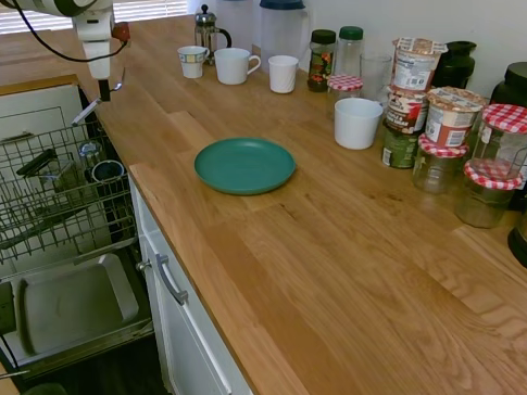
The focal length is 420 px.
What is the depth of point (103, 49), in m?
0.84
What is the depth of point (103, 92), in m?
0.98
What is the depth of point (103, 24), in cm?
83.7
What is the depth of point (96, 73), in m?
0.86
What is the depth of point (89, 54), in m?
0.84
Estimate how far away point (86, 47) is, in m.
0.83
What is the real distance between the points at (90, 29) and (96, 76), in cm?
9.1
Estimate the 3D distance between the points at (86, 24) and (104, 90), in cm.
18.2
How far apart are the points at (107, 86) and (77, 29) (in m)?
0.17
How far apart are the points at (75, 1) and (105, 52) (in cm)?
11.5
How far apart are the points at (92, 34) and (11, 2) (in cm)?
14.6
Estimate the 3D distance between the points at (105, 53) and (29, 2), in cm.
15.4
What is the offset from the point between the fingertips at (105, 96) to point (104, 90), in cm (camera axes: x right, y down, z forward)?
0.5, -0.8, -2.3
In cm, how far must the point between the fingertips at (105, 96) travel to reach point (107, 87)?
3.4
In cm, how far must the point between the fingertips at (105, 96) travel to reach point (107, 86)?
3.7
